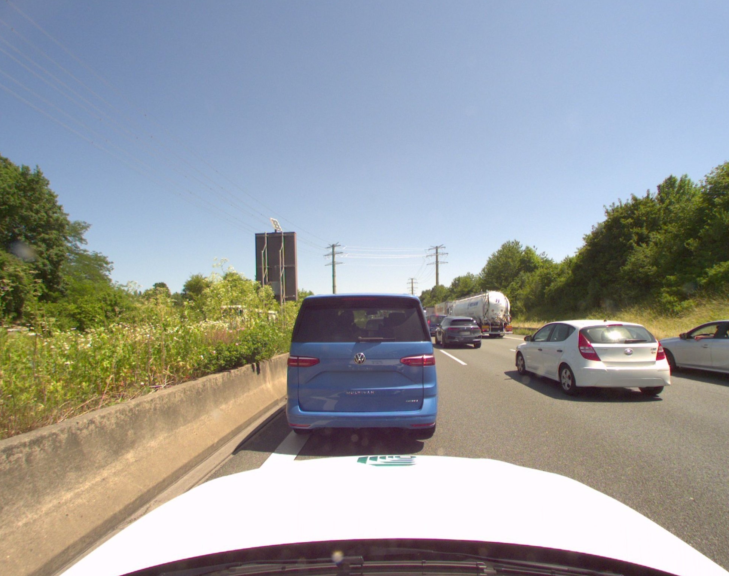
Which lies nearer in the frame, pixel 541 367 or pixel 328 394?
pixel 328 394

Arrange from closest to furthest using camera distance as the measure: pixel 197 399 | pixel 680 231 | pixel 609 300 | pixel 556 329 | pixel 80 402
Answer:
pixel 80 402, pixel 197 399, pixel 556 329, pixel 680 231, pixel 609 300

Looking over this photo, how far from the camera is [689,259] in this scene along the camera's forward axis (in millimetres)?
26119

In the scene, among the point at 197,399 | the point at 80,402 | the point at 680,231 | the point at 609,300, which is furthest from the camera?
the point at 609,300

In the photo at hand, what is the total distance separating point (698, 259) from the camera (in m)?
24.2

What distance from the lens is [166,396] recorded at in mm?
3877

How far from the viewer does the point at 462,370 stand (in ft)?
33.8

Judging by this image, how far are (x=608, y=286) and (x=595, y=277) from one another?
7.86 ft

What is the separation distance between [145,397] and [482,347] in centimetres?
1731

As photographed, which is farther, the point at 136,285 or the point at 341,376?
the point at 136,285

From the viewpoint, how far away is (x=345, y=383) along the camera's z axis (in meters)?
4.15

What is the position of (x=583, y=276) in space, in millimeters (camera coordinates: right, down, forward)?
(22595, -1159, 36497)

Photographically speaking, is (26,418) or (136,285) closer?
(26,418)

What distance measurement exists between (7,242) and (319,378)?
58.0 meters

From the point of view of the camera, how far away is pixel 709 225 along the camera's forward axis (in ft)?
79.2

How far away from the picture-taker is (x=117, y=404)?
11.3 ft

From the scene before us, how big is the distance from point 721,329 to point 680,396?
10.3 ft

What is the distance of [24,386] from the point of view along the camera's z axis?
315 cm

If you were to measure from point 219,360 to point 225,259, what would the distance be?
188cm

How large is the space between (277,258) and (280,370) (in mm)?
4705

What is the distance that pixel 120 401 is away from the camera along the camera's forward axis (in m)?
3.77

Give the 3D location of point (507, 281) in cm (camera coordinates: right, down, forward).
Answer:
(2686, -106, 6680)

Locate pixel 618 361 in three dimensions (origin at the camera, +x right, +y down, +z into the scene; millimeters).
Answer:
(4527, 1292, 6166)
